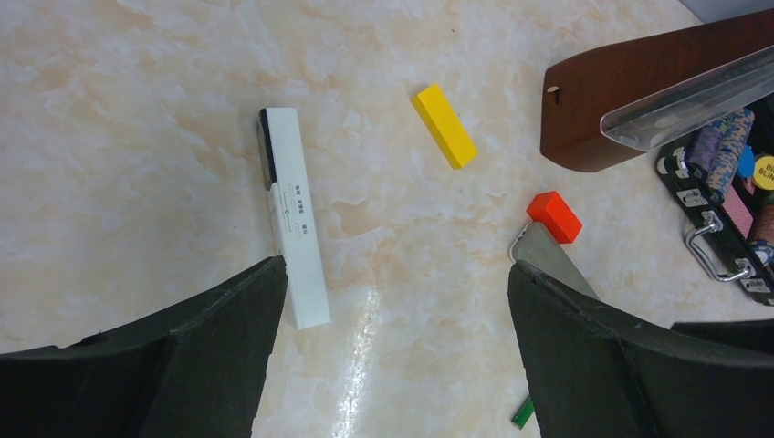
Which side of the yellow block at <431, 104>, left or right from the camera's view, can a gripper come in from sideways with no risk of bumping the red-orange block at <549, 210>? left
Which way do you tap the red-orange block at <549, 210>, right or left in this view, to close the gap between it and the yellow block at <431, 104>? left
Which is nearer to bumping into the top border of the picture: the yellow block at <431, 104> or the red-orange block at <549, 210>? the yellow block
